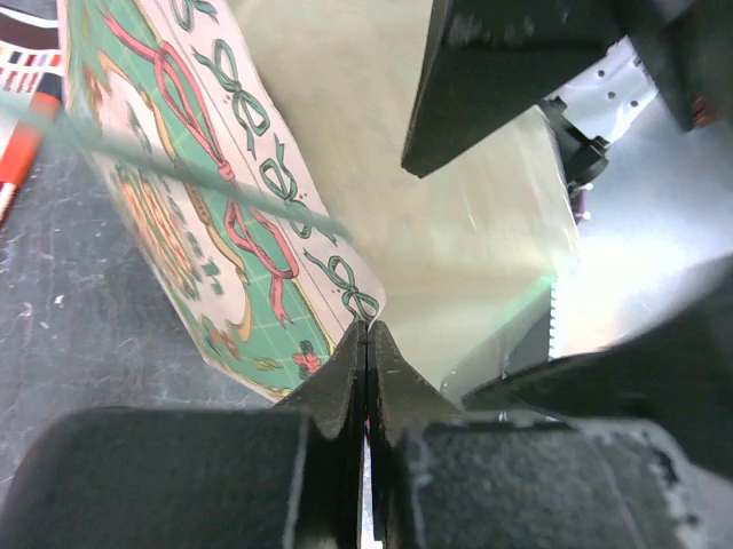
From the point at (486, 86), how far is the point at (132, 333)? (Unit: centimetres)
36.2 cm.
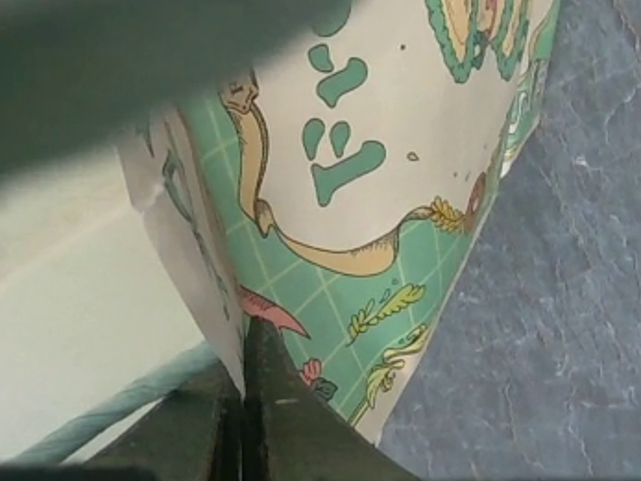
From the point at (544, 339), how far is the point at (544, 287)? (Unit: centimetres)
3.0 cm.
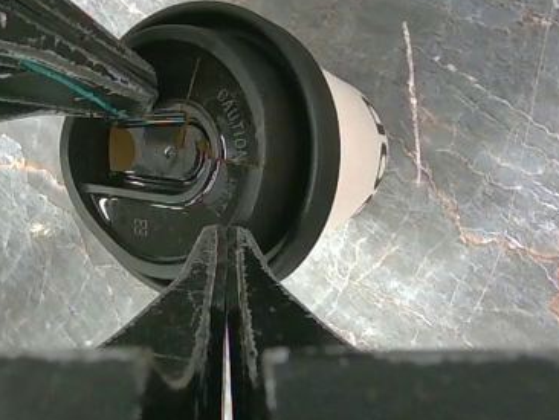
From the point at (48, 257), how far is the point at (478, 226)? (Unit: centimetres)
24.4 cm.
